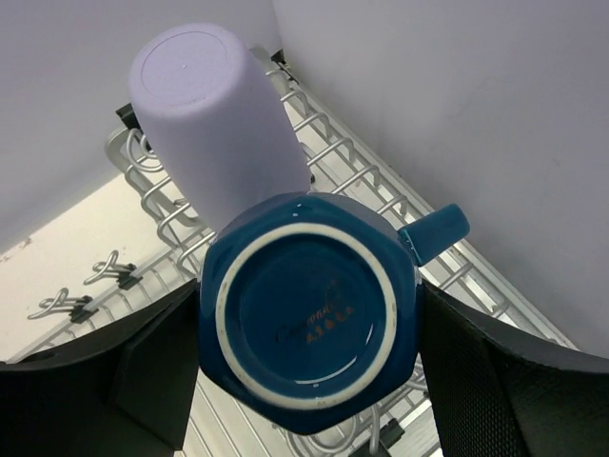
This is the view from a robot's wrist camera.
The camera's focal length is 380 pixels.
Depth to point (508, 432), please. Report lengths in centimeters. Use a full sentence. Point (508, 432) appears at a camera distance of 7.4 cm.
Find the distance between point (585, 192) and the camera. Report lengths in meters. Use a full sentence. Relative to the camera, point (585, 192) sits at a depth of 0.301 m.
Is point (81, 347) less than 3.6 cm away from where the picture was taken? Nope
